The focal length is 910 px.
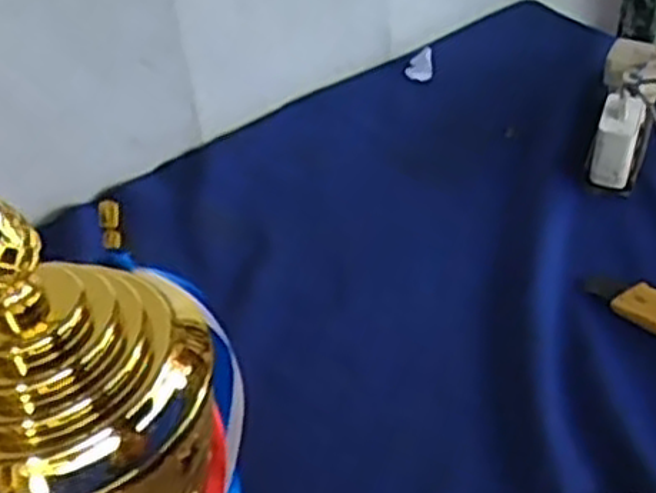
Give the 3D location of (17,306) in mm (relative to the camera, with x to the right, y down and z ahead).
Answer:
(-93, 18, 290)

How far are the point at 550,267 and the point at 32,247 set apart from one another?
1.498ft

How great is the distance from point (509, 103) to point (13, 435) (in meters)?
0.581

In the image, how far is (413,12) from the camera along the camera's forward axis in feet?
2.870

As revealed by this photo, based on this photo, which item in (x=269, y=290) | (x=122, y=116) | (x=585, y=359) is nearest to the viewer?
(x=585, y=359)

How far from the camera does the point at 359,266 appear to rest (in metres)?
0.687

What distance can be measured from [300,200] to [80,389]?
436 mm

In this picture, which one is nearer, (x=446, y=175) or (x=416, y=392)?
(x=416, y=392)

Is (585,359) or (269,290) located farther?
(269,290)

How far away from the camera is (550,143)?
28.69 inches

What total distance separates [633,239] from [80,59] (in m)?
0.437

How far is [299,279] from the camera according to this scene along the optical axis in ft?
2.225

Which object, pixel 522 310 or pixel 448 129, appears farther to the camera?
pixel 448 129

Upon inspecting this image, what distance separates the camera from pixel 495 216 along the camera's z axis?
703 mm

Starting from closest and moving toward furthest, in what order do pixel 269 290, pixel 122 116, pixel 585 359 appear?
pixel 585 359 < pixel 269 290 < pixel 122 116

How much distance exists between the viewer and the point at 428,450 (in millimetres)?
559

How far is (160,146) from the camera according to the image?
785mm

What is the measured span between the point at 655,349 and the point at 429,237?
0.193m

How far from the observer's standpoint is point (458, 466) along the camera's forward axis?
0.547 metres

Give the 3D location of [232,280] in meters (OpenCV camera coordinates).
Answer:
(-0.070, 0.025, 0.689)

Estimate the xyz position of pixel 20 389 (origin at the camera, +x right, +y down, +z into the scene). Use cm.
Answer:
(-9.2, 4.3, 29.1)

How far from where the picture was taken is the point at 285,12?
0.783 metres

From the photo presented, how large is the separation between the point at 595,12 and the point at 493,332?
1.703ft
